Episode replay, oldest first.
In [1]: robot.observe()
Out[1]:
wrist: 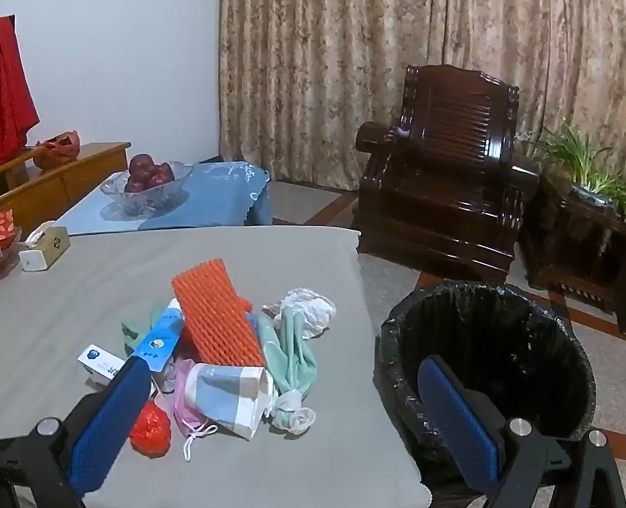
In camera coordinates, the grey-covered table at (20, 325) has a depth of 39.0 centimeters.
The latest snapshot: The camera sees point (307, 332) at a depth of 43.2 centimeters.
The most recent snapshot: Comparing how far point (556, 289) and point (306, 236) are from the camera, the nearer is point (306, 236).
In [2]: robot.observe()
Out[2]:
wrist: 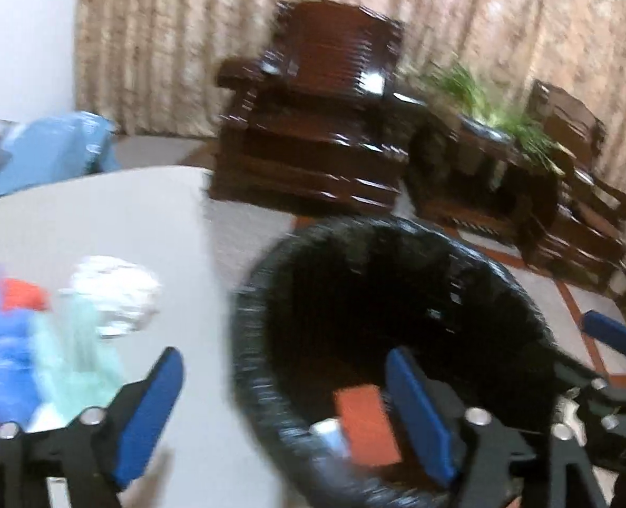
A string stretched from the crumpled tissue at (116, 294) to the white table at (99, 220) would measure 19.1 centimeters.
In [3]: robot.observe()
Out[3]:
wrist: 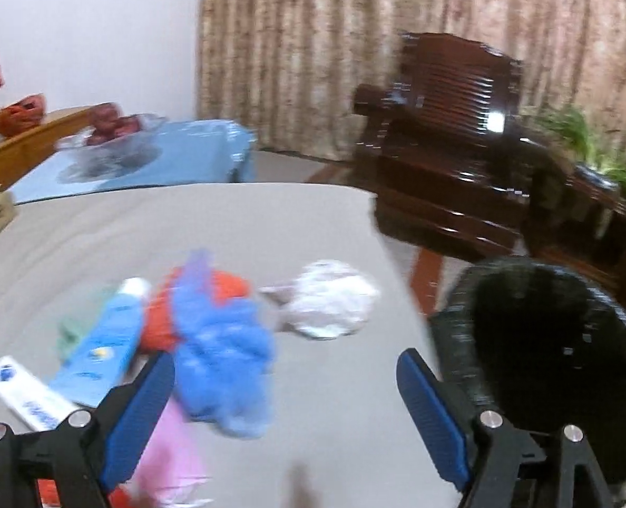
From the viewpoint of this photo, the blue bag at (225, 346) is 20.2 centimeters away.
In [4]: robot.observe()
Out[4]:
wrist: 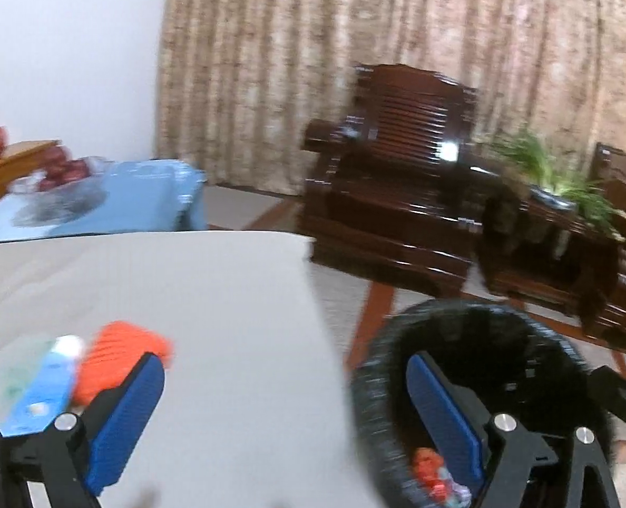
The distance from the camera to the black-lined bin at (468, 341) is 39.6 centimeters.
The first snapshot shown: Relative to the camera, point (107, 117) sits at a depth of 159.2 centimeters.
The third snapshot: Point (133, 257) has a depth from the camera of 35.6 centimeters.
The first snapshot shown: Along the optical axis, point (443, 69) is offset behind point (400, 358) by 123.5 centimeters.
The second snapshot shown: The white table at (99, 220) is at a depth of 35.3 centimeters.
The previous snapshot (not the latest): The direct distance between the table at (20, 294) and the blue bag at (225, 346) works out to 30.9 centimeters.
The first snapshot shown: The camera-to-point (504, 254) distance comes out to 125.0 centimeters.
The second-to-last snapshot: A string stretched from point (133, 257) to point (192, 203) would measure 15.4 centimeters.
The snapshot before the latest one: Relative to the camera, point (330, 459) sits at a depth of 19.2 centimeters.
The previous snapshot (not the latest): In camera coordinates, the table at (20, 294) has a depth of 27.5 centimeters.
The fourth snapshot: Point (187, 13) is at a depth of 182.8 centimeters.
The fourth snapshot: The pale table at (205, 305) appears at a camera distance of 38.3 centimeters.
